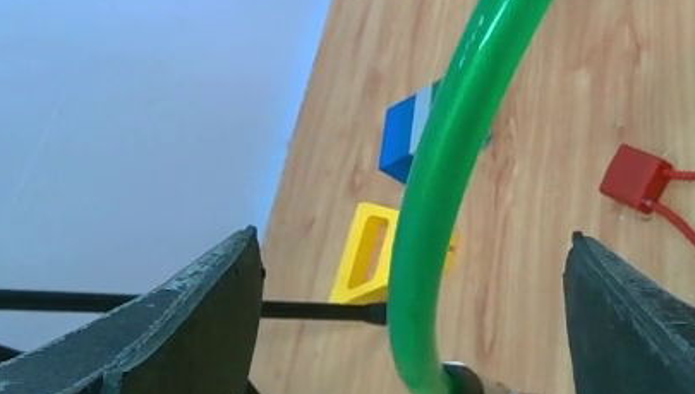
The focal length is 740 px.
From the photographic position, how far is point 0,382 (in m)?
0.081

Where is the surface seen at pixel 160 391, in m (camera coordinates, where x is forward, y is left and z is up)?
(0.093, 0.022, -0.023)

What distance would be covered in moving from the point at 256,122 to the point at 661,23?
0.501m

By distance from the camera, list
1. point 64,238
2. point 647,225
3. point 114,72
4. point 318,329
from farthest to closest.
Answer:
point 114,72 > point 64,238 > point 318,329 > point 647,225

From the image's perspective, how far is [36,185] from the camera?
2.320ft

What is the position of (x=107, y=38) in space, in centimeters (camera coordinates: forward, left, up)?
(77.8, 24.3, 16.3)

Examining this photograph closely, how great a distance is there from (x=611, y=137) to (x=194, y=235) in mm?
464

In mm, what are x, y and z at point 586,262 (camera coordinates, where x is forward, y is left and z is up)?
(130, -43, -12)

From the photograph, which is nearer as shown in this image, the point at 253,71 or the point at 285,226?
the point at 285,226

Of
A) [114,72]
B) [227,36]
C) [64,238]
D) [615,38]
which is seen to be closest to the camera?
[615,38]

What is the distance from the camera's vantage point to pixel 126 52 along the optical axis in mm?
789

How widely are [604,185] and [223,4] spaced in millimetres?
575

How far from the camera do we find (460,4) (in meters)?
0.694

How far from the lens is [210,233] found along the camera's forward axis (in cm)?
79.8

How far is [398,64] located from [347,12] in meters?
0.189

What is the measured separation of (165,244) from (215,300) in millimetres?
672

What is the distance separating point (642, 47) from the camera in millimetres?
481

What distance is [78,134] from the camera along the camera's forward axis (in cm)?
73.8

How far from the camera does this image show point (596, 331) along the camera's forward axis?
0.389 ft

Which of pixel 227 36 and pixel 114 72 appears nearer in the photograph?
pixel 114 72

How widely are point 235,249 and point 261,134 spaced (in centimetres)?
73.9

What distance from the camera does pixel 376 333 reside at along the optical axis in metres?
0.582

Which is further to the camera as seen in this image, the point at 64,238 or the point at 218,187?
the point at 218,187
